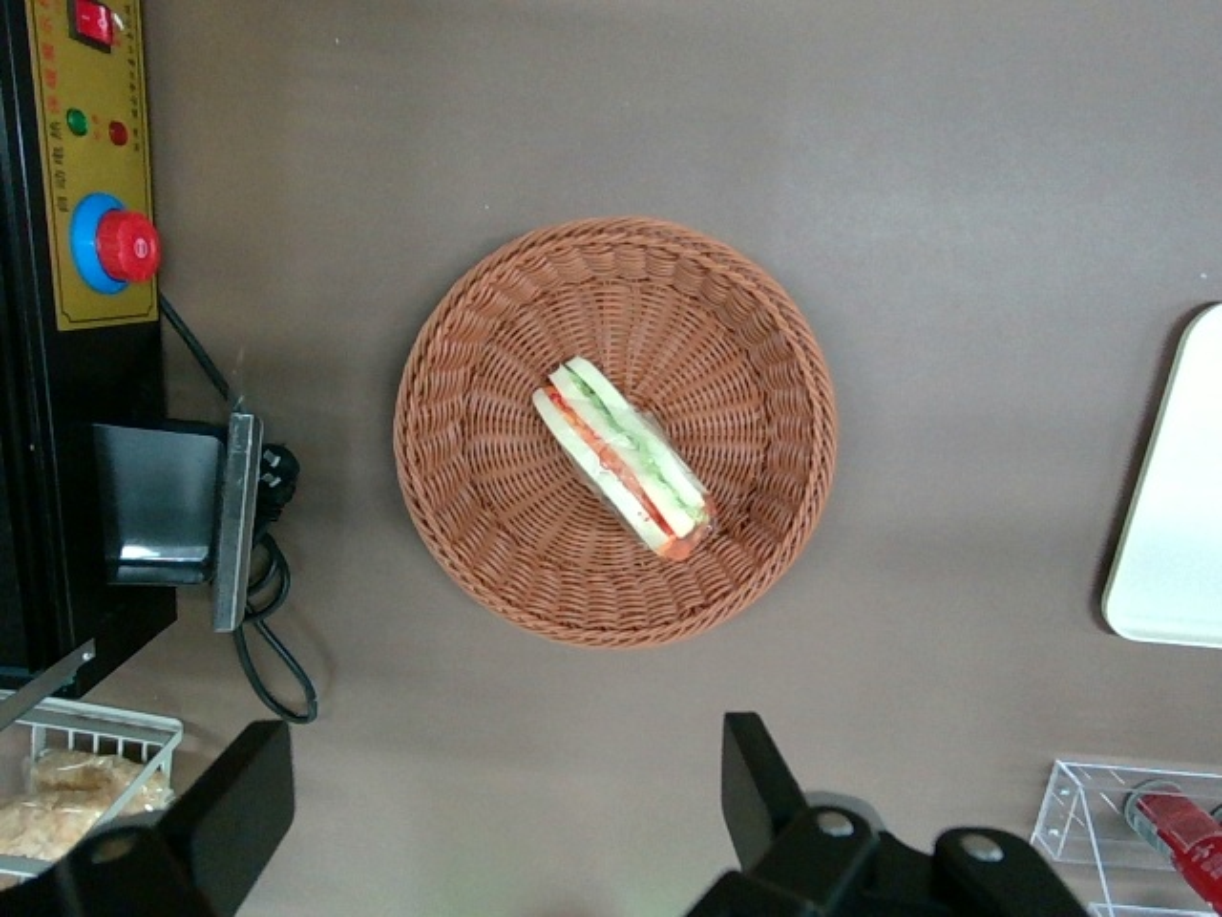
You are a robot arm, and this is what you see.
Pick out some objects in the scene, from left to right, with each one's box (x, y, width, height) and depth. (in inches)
1. white wire basket: [0, 699, 183, 180]; 23.4 in
2. black machine: [0, 0, 176, 695]; 17.4 in
3. packaged bread: [0, 791, 113, 71]; 22.6 in
4. packaged bread: [31, 749, 141, 65]; 23.5 in
5. round wicker basket: [393, 218, 443, 430]; 20.3 in
6. wrapped sandwich: [533, 357, 181, 203]; 18.6 in
7. white tray: [1104, 306, 118, 342]; 22.8 in

